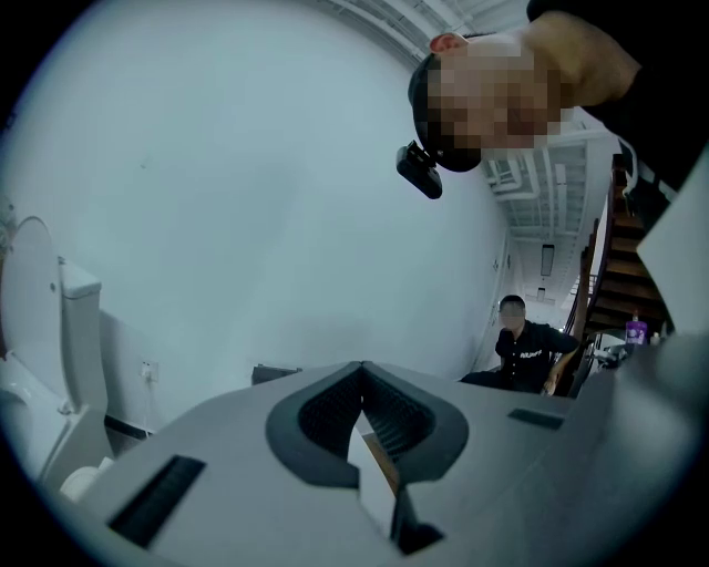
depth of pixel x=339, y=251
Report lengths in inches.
Roughly 24 in.
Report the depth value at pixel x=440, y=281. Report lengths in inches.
Roughly 39 in.
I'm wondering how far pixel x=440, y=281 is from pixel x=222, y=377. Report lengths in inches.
Roughly 46 in.
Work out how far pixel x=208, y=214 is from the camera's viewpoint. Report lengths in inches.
Roughly 15 in.
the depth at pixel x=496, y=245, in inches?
Roughly 64 in.
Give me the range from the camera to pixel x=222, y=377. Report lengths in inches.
Roughly 17 in.
